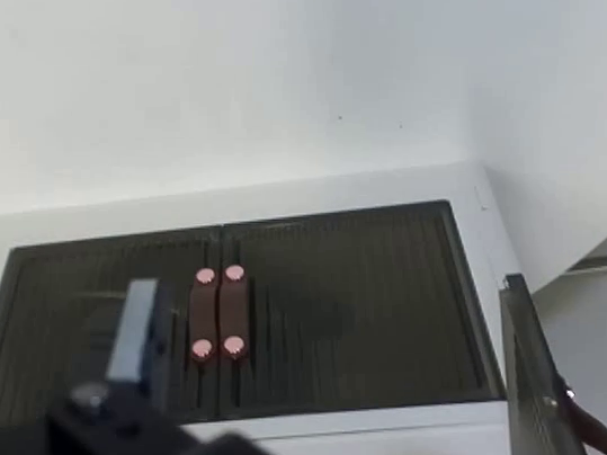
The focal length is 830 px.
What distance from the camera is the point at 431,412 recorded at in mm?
556

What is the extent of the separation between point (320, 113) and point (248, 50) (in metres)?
0.09

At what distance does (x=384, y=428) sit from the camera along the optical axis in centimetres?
55.0

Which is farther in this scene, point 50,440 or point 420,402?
point 420,402

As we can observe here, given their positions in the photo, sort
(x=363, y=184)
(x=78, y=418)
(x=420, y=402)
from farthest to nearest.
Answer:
(x=363, y=184), (x=420, y=402), (x=78, y=418)

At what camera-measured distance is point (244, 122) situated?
2.387 ft

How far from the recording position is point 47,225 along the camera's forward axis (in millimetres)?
767

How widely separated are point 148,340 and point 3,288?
2.042 feet

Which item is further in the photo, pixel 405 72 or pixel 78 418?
pixel 405 72

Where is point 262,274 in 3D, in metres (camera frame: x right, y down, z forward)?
(-0.034, 0.039, 0.683)

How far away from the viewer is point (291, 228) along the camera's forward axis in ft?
2.38

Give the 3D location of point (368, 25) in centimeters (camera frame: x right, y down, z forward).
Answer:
(5.1, -16.3, 66.9)

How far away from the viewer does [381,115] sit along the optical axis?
28.59 inches

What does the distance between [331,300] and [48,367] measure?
226 millimetres

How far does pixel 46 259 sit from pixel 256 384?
25.3 cm

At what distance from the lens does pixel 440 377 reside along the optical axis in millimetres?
580

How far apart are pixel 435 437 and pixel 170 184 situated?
0.36 metres

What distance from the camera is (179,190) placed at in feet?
2.54

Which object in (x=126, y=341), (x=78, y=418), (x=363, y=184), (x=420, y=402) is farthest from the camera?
(x=363, y=184)

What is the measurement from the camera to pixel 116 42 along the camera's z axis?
0.67 metres

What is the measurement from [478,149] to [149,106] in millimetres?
294

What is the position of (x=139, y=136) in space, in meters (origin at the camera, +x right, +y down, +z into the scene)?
(-0.149, -0.082, 0.735)
